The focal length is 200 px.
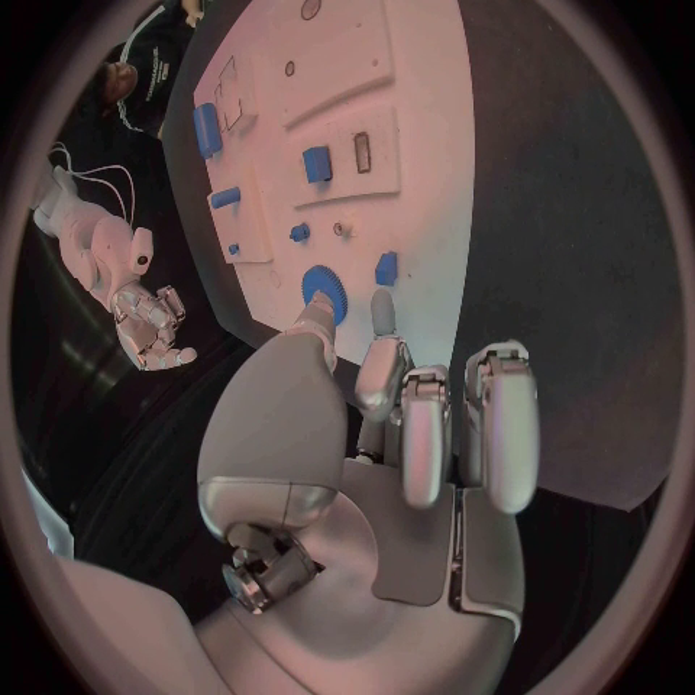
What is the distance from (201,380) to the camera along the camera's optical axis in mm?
834

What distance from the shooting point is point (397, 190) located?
0.125 m

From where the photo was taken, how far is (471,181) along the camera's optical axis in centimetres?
10.0

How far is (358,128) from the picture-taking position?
0.366ft

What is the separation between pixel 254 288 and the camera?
1.047 ft

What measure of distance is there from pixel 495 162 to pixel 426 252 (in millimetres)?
77

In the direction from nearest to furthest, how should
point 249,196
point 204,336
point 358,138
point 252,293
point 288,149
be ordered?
point 358,138 → point 288,149 → point 249,196 → point 252,293 → point 204,336

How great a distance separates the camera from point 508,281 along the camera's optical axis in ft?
0.390

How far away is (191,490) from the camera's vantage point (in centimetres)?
45.5

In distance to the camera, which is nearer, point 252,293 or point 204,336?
point 252,293

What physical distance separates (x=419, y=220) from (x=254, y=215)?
0.655ft

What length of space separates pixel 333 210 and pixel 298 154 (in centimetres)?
5.7

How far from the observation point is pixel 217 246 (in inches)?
13.13

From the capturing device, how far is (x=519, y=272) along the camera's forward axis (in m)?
0.111

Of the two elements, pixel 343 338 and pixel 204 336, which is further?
pixel 204 336

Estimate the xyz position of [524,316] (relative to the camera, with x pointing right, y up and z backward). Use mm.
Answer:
(141, 20, -122)

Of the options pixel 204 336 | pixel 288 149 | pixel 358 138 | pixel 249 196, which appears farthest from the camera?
pixel 204 336

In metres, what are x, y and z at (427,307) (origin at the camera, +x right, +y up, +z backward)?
(0.069, 0.029, -0.169)

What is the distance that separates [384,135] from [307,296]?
15.9 centimetres

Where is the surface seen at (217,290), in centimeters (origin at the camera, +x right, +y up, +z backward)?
(-34.5, 12.0, -43.7)

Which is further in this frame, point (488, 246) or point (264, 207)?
point (264, 207)

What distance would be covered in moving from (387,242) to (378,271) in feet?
0.088

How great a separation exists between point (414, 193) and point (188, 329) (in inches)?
44.62
